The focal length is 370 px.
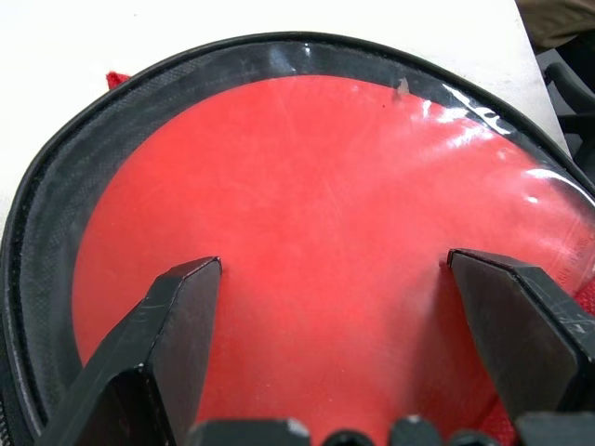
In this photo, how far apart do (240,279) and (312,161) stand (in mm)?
47

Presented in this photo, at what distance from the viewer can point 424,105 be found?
0.446 ft

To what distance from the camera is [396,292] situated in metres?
0.106

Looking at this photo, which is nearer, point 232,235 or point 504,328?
point 504,328

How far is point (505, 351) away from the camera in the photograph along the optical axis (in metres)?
0.078

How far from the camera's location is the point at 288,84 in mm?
137

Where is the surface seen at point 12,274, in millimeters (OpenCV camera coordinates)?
(-77, 13, 98)

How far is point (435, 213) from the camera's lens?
0.117 meters

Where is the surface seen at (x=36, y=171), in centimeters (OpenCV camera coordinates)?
(-8.0, -1.7, 11.1)

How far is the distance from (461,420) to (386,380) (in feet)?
0.070

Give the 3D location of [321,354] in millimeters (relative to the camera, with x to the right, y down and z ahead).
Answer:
(6, 35, 99)

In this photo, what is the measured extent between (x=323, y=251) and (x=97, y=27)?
0.163 meters

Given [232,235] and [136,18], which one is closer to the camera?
[232,235]

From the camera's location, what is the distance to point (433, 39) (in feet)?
0.587

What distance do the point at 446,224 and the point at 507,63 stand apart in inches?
4.31

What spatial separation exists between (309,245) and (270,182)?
25 mm

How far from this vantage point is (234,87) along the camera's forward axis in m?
0.136

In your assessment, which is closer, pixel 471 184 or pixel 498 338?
pixel 498 338

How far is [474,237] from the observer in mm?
114

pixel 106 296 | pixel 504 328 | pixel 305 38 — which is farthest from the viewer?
pixel 305 38

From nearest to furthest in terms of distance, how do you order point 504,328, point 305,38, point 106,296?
point 504,328
point 106,296
point 305,38

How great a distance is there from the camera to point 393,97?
0.137 metres
